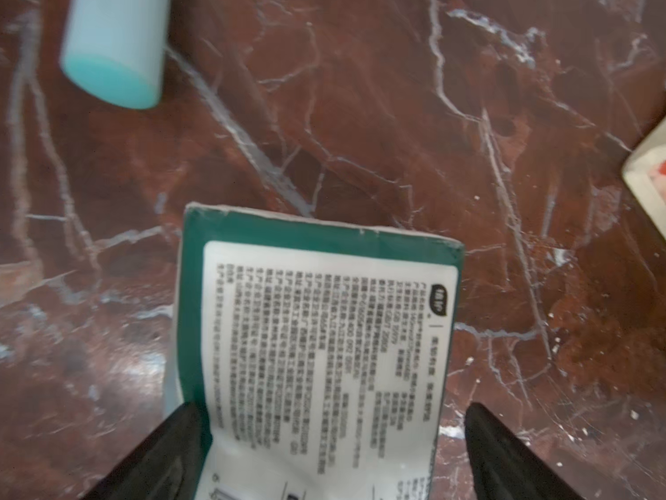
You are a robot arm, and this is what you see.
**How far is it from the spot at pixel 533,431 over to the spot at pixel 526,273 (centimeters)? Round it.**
9

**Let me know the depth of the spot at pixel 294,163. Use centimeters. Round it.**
14

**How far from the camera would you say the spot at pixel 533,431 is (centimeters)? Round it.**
18

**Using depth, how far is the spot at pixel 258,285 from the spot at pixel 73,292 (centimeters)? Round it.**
9

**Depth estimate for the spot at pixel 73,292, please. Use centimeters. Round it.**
12

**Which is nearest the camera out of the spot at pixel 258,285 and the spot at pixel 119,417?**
spot at pixel 258,285

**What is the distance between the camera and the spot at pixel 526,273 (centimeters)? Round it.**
17

